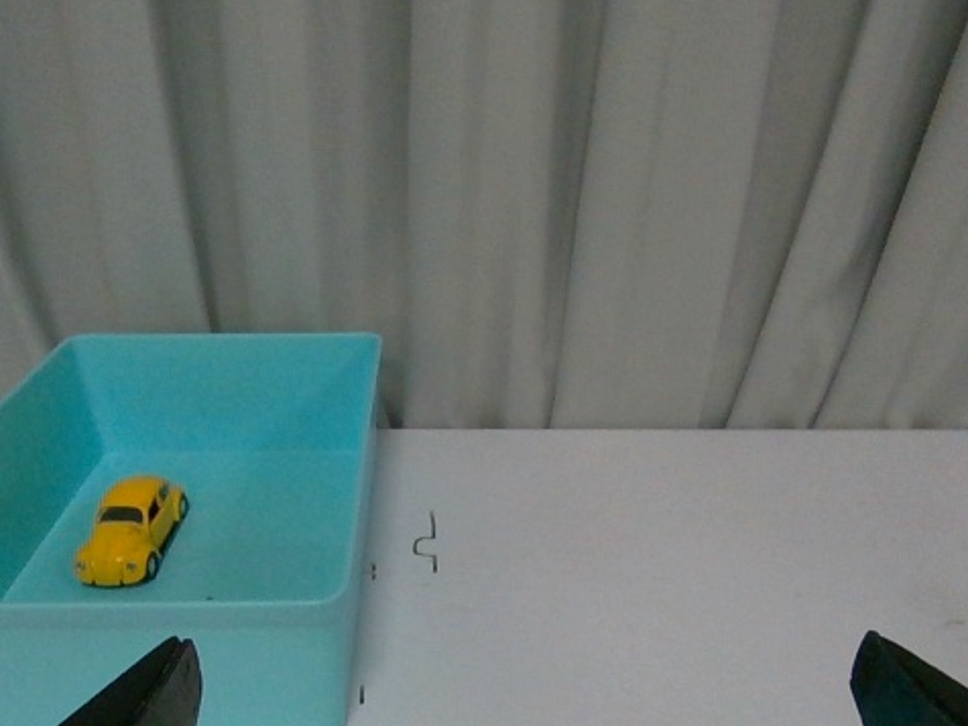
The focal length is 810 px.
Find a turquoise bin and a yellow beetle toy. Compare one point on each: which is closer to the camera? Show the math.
Turquoise bin: pixel (320, 645), depth ≈ 35.5 cm
Yellow beetle toy: pixel (129, 533), depth ≈ 49.8 cm
Depths: 35.5 < 49.8
Closer to the camera: turquoise bin
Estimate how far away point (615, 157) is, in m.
0.542
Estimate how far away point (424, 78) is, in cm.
51.6
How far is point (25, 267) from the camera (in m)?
0.577
